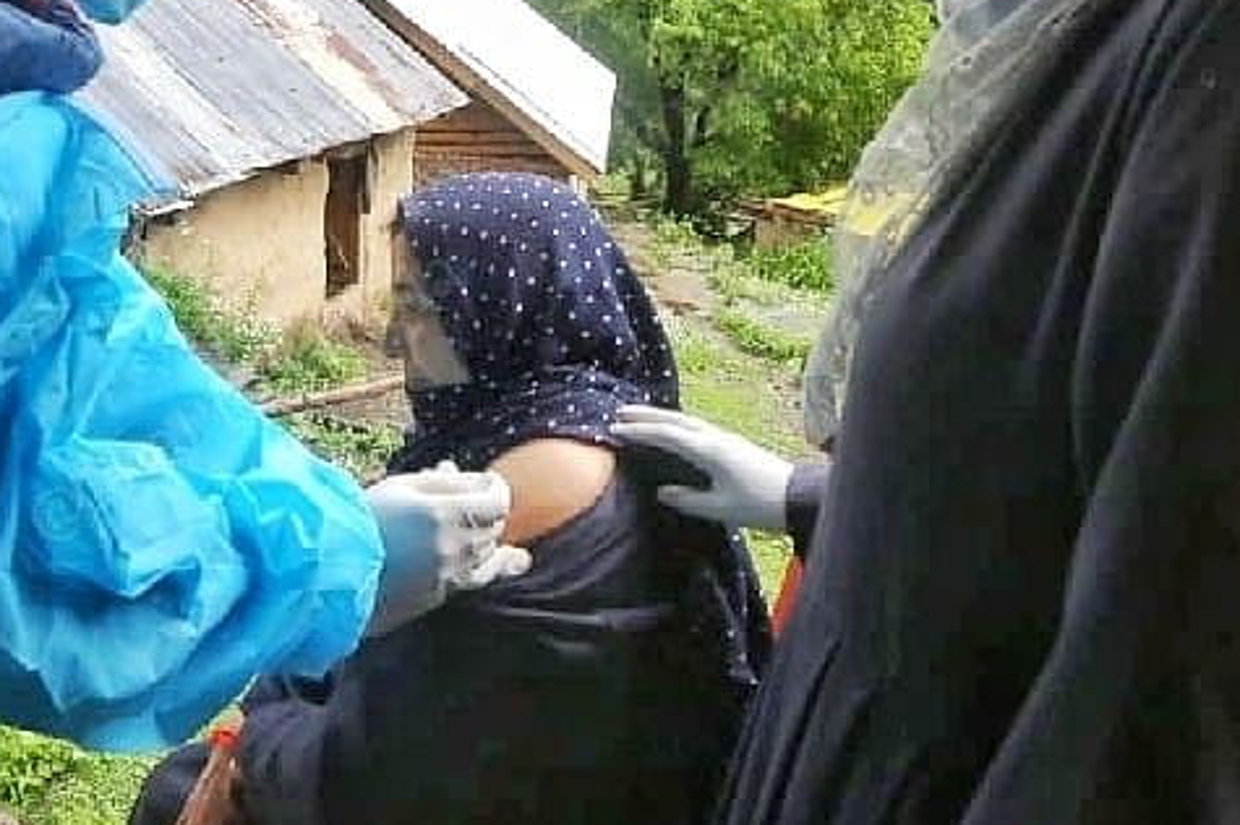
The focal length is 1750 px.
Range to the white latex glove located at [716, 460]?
1.28 m
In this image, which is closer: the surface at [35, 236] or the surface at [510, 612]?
the surface at [35, 236]
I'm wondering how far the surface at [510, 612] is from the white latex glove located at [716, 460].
0.19 m
